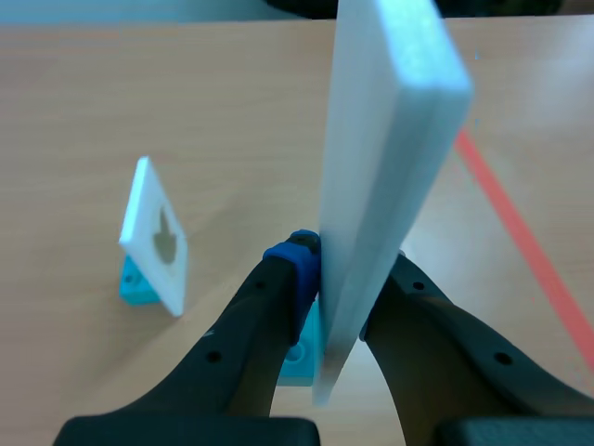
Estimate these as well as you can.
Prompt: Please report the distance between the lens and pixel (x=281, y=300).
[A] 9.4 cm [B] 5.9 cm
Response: A

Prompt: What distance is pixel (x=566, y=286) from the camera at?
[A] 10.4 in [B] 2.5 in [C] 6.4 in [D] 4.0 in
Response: A

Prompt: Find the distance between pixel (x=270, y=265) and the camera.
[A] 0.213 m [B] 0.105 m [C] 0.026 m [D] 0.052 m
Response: B

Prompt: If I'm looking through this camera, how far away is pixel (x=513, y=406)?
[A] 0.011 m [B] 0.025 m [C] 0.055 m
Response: C

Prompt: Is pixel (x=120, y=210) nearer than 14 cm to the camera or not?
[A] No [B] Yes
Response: A

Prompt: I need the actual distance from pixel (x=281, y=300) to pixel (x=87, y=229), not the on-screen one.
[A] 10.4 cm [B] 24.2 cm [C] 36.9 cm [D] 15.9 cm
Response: B

